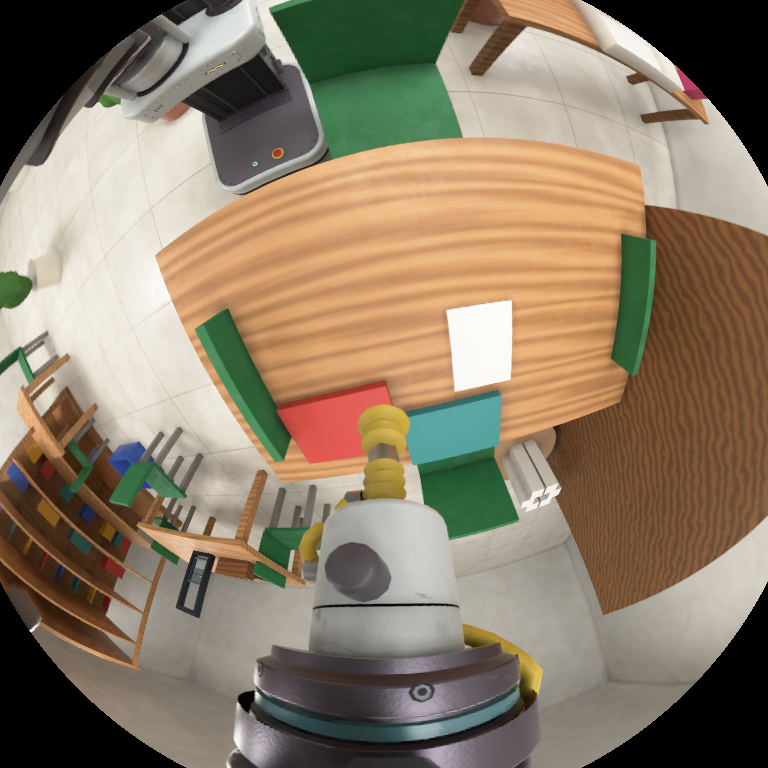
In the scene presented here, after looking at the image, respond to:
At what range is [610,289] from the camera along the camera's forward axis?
0.500 metres

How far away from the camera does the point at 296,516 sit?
83.12 inches

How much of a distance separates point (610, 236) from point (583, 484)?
1210 millimetres

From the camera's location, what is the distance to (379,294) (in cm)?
52.6

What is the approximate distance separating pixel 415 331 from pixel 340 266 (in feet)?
0.714

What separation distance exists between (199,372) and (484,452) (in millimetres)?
1774

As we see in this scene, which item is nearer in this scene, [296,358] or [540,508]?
[296,358]

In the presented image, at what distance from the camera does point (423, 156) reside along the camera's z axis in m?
0.366

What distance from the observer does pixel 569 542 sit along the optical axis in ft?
11.393

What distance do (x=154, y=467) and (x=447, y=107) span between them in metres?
2.487

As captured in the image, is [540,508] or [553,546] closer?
[540,508]

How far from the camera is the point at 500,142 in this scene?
33.4cm

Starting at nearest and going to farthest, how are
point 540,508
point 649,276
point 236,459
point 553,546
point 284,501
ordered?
1. point 649,276
2. point 236,459
3. point 284,501
4. point 540,508
5. point 553,546

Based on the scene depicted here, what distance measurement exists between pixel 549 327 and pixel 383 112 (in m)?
0.781

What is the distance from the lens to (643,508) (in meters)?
0.560

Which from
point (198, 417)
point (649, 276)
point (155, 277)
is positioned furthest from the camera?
point (198, 417)

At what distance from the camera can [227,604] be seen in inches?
149.85

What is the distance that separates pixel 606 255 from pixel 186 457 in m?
3.001

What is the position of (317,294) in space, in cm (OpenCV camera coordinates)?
(-14.1, -19.0, 52.0)

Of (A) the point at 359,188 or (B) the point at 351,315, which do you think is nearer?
(A) the point at 359,188

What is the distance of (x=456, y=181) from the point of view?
15.51 inches

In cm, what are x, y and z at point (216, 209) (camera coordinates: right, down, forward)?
(-84.3, -87.8, 91.0)

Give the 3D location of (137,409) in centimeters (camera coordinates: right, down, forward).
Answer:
(-219.0, 22.7, 156.9)
